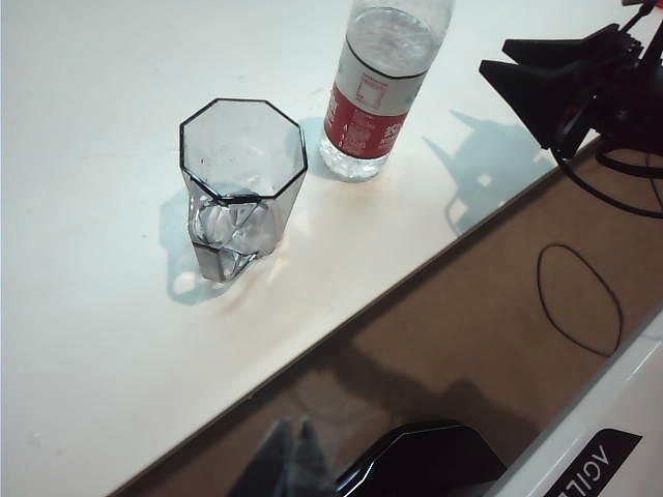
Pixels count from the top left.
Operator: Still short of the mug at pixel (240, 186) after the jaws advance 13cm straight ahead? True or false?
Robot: True
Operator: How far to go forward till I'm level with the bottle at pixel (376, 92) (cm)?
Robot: The bottle at pixel (376, 92): 27.8cm.
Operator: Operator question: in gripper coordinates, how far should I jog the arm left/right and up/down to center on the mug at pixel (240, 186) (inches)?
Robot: Go 3.1in to the left and 2.7in down.
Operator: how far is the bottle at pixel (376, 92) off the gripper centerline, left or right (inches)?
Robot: My estimate is 1.3in to the right.
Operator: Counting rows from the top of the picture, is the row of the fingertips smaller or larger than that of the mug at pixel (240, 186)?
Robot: The row number is larger for the fingertips.
